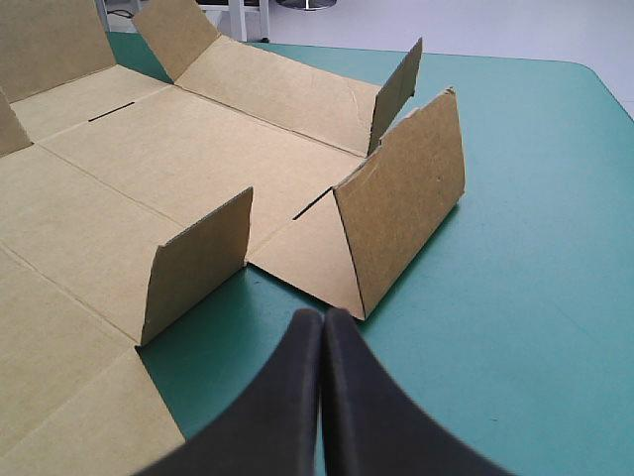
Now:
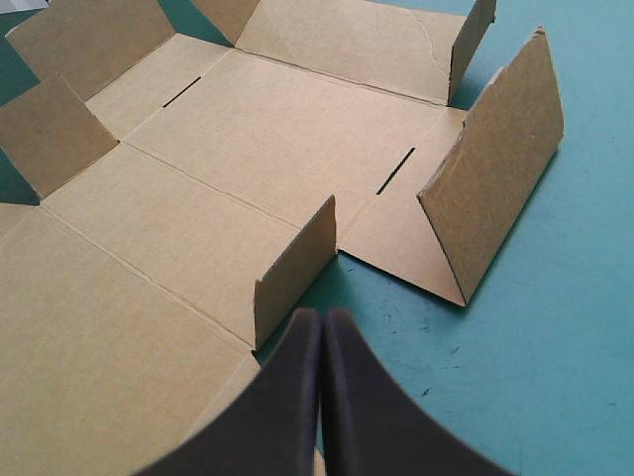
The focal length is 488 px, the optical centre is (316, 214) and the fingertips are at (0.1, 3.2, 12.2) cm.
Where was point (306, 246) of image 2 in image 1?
[218, 231]
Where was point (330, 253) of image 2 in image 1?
[239, 262]
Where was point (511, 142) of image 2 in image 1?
[420, 177]
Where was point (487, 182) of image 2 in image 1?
[396, 205]
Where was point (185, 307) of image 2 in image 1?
[69, 299]
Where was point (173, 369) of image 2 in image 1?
[40, 358]
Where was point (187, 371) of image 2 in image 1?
[56, 362]
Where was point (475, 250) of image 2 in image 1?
[380, 266]
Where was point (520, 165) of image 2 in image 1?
[426, 201]
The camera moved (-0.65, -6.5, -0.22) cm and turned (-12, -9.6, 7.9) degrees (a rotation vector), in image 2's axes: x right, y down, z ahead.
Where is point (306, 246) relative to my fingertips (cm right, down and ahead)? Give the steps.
Same point in image 1: (218, 231)
Lens distortion: small
Without the rotation = (218, 231) rotated by (12, 9.6, -7.9) degrees = (297, 136)
Disparity in y = 136 - 246 = -110 px
Pixels from centre = 136 - 214 = -78 px
Depth = (focal length * move down - pixels from centre * move ahead) / disparity = (488 * (-6.5) - (-78) * (-0.22)) / (-110) = (-3172 - 17.16) / (-110) = -3189.16 / (-110) = 29.0 cm
Right of the camera = (x - centre x) * depth / focal length = (306 - 316) * 29.0 / 488 = -0.6 cm
Down from the camera = (y - centre y) * depth / focal length = (246 - 214) * 29.0 / 488 = 1.9 cm
Offset = (right, down, depth) - fingertips = (-0.6, 1.9, 29.0) - (0.1, 3.2, 12.2) = (-0.7, -1.3, 16.8) cm
Would closing now pinch that exact spot? no
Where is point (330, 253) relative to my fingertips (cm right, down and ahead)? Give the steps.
Same point in image 1: (239, 262)
Lens distortion: small
Without the rotation = (239, 262) rotated by (12, 9.6, -7.9) degrees = (322, 164)
Disparity in y = 164 - 253 = -89 px
Pixels from centre = 164 - 214 = -50 px
Depth = (focal length * move down - pixels from centre * move ahead) / disparity = (488 * (-6.5) - (-50) * (-0.22)) / (-89) = (-3172 - 11) / (-89) = -3183 / (-89) = 35.8 cm
Right of the camera = (x - centre x) * depth / focal length = (330 - 316) * 35.8 / 488 = 1.0 cm
Down from the camera = (y - centre y) * depth / focal length = (253 - 214) * 35.8 / 488 = 2.9 cm
Offset = (right, down, depth) - fingertips = (1.0, 2.9, 35.8) - (0.1, 3.2, 12.2) = (0.9, -0.3, 23.6) cm
Would closing now pinch that exact spot? no
